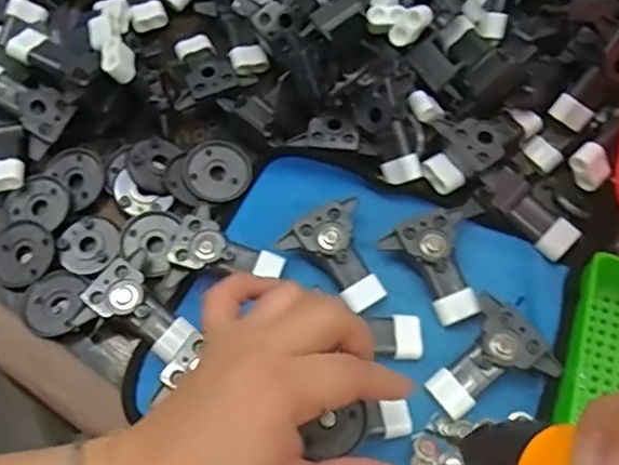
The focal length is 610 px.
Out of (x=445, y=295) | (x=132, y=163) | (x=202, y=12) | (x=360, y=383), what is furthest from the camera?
(x=202, y=12)

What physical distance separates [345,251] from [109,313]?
0.459 ft

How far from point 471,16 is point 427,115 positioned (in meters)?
0.08

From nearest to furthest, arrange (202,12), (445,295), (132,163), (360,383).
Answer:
(360,383)
(445,295)
(132,163)
(202,12)

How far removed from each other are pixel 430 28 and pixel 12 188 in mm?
287

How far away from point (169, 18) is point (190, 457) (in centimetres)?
34.9

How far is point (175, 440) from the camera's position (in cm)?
23.9

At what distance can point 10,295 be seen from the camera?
1.243ft

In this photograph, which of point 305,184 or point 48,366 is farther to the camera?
point 305,184

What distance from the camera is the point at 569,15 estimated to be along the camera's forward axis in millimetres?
395

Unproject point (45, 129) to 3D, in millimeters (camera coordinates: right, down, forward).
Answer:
(-174, -68, 405)

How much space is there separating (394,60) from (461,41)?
0.05 m

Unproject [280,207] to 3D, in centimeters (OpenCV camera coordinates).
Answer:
(-1.9, -1.7, 40.6)

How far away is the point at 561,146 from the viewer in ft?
1.33

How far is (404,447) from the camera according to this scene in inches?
13.06

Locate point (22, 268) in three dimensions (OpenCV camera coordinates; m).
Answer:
(-0.180, 0.023, 0.383)

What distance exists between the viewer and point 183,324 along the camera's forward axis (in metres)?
0.36

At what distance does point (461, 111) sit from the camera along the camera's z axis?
1.280 ft

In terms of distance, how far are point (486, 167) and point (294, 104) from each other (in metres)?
0.13

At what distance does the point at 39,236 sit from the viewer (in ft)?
1.27

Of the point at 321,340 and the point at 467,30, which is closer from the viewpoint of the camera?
the point at 321,340

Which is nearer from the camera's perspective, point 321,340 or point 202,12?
point 321,340

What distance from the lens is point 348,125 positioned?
0.40 meters
